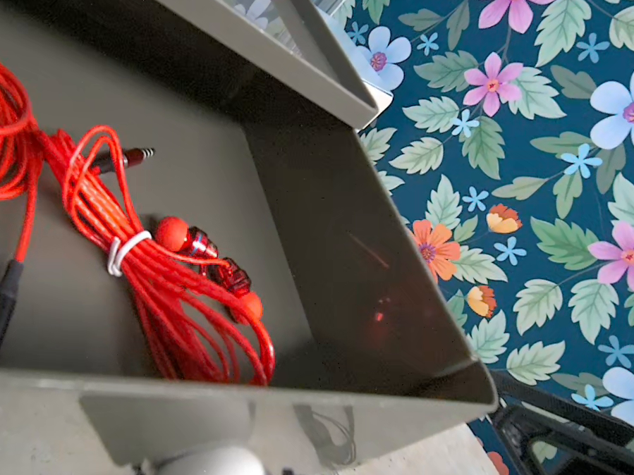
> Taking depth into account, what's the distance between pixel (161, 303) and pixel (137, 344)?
1.4 cm
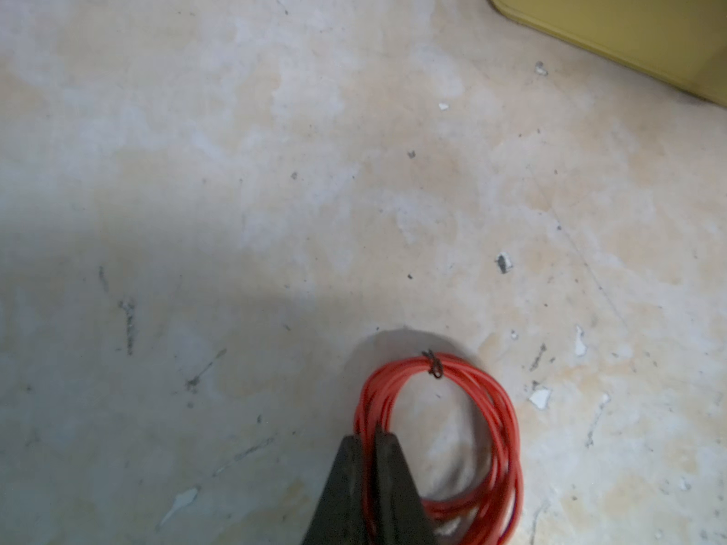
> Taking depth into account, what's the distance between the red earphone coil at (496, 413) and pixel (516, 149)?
9.4 cm
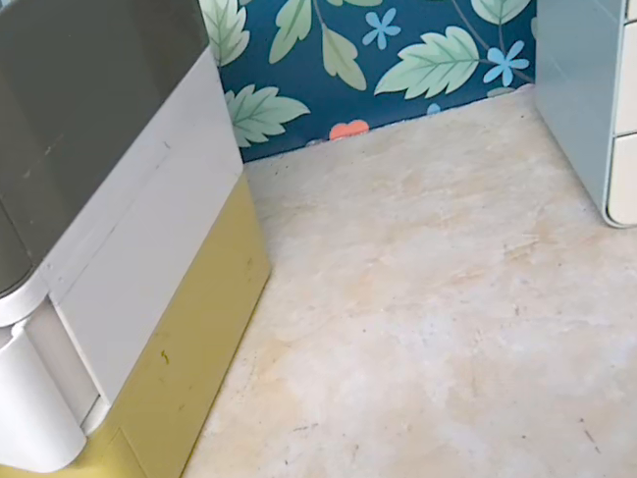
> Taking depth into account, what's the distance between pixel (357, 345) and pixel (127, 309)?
14.5 cm
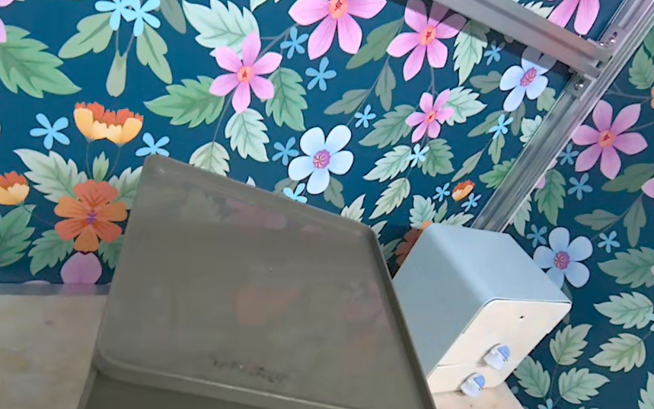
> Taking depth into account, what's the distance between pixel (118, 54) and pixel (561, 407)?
73.7 cm
